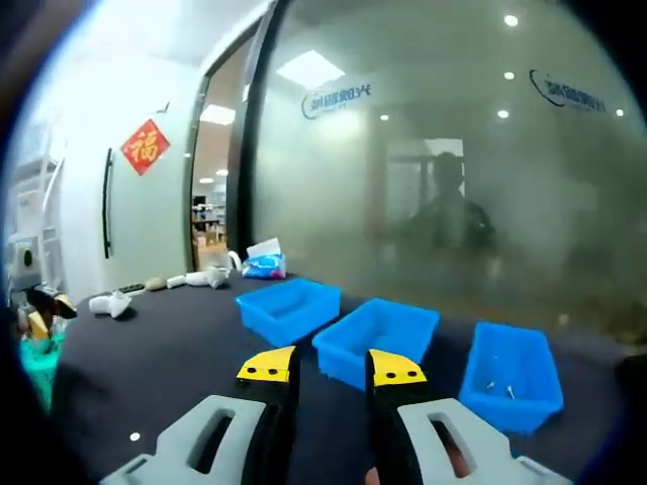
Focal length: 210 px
<question>When you look at this photo, can you tell me which of the two, the spot at pixel <190, 332> or the spot at pixel <240, 83>, is positioned farther away from the camera that took it? Reply in plain English.</question>
<answer>The spot at pixel <240, 83> is farther.</answer>
<question>Length of the straight line joining the spot at pixel <240, 83> and the spot at pixel <355, 316>? [centimeters] Reply in plain English.</question>
<answer>That's roughly 106.9 centimeters.</answer>
<question>How far apart, point to point, are the spot at pixel <491, 267> and the spot at pixel <370, 154>? [centimeters] Reply in plain English.</question>
<answer>Around 36.3 centimeters, point to point.</answer>
<question>Please tell me the depth of the spot at pixel <491, 267> as seen from the camera. [centimeters] Reply in plain English.</question>
<answer>Roughly 33.3 centimeters.</answer>
<question>I'm wondering how far the spot at pixel <469, 260> is from the spot at pixel <190, 332>. [centimeters] Reply in plain English.</question>
<answer>approx 53.3 centimeters</answer>
